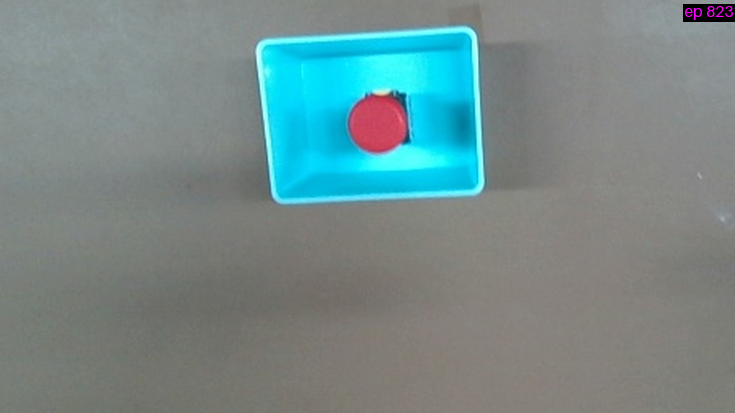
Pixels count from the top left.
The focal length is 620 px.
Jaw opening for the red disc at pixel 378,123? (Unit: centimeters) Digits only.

3.9

